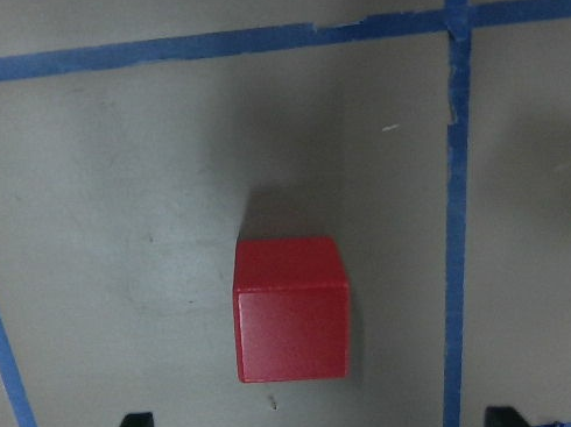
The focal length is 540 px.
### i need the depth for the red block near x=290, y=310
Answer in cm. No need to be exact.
22 cm

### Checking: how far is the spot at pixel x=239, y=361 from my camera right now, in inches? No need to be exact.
9 in

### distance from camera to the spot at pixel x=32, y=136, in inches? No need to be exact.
9 in

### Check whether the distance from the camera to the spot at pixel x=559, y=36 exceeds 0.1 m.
yep

